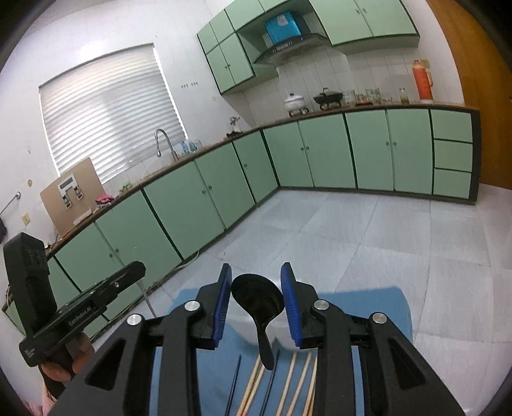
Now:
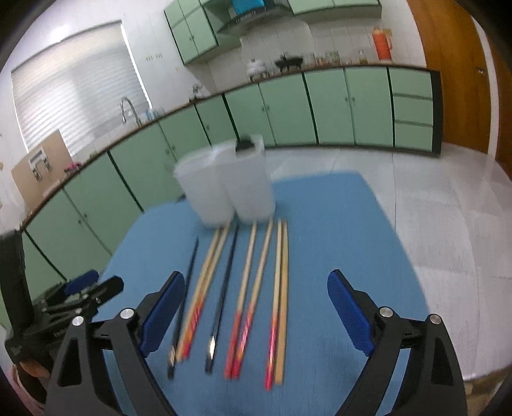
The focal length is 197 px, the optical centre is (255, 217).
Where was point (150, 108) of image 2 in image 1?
[186, 139]
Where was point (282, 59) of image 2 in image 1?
[322, 95]
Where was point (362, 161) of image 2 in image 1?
[400, 211]
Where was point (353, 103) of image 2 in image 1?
[394, 148]
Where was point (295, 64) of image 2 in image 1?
[335, 100]
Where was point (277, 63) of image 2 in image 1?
[316, 99]
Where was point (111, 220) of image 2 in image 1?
[143, 256]
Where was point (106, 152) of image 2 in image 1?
[139, 190]
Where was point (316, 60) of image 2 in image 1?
[356, 97]
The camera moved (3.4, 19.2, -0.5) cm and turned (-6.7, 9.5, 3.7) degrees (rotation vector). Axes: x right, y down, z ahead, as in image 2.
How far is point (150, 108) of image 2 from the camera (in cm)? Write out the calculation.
In image 1: (186, 139)
Lens distortion: too large to triangulate
Depth ~ 168.3 cm
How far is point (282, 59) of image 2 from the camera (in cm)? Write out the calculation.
In image 1: (322, 95)
Lens distortion: too large to triangulate
Depth ~ 138.7 cm
